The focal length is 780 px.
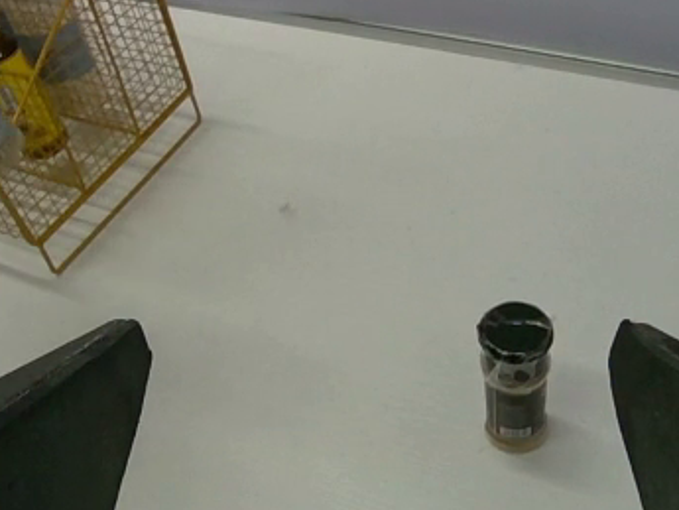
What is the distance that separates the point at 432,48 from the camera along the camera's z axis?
2.670 ft

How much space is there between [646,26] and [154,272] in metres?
0.51

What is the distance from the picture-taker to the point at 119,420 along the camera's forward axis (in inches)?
5.44

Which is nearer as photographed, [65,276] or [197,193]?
[65,276]

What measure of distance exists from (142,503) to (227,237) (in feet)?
0.76

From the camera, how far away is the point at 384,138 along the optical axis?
2.318 ft

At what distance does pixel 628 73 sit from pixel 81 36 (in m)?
0.52

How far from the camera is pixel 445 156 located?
0.68 m

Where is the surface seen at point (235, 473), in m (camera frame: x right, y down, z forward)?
(-0.066, 0.139, 0.504)

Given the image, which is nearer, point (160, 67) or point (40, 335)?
point (40, 335)

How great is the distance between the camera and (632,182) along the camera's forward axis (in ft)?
2.04

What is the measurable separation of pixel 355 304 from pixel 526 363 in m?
0.19

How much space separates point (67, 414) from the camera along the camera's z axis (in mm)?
117

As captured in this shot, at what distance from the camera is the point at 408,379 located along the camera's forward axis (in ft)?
1.75

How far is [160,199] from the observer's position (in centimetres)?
69.6

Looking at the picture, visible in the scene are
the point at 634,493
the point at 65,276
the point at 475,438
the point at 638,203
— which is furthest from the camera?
the point at 65,276

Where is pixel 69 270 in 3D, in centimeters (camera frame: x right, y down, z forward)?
(-22.3, 1.3, 65.2)
